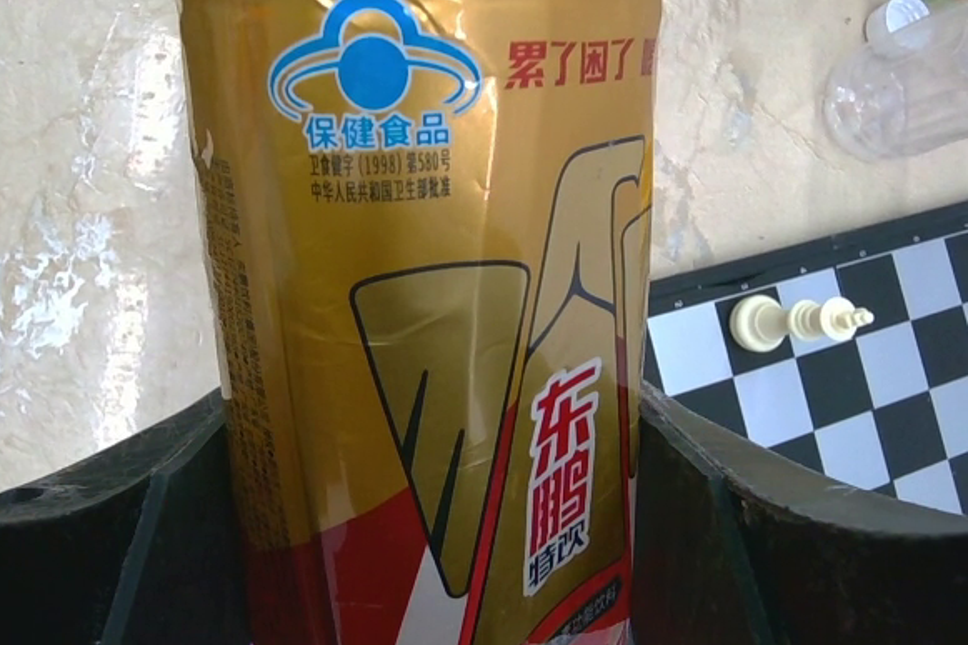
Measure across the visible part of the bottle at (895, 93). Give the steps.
Actual size ≈ 6.1 cm
Edges: (895, 32), (895, 157)
Size in the image = 157 - 32 = 125 px
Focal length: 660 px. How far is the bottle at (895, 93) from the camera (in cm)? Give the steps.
Distance = focal length * actual size / size in the image = 660 * 6.1 / 125 = 32.2 cm
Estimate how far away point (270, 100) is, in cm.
6.4
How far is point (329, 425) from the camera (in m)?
0.08
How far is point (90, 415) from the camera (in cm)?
25.3
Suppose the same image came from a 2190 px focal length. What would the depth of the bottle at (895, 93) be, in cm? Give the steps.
Distance = focal length * actual size / size in the image = 2190 * 6.1 / 125 = 106.9 cm
